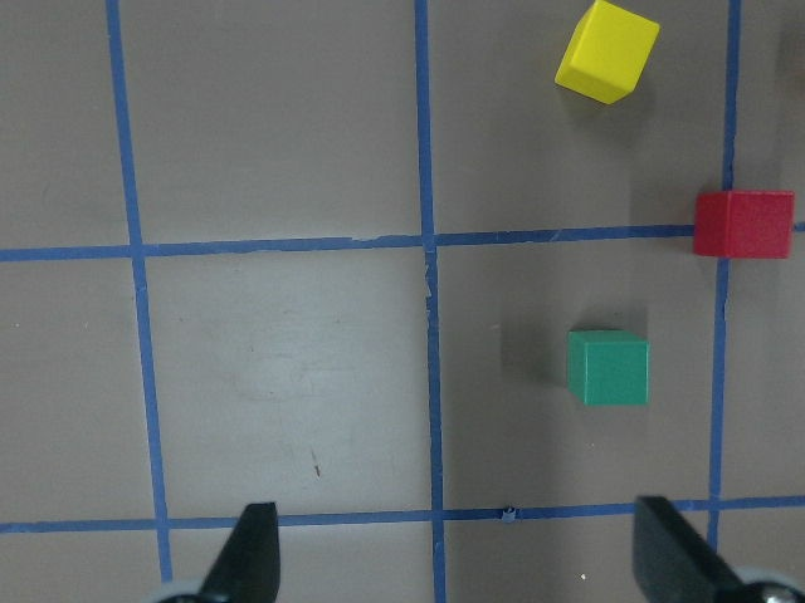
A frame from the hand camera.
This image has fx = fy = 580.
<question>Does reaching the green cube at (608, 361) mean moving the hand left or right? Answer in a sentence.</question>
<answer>The green cube at (608, 361) lies to the gripper's right.</answer>
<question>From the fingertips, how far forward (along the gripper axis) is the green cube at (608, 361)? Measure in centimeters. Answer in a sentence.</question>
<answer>Along the gripper's pointing direction, the green cube at (608, 361) lies ahead of the fingertips by 27.9 centimeters.</answer>
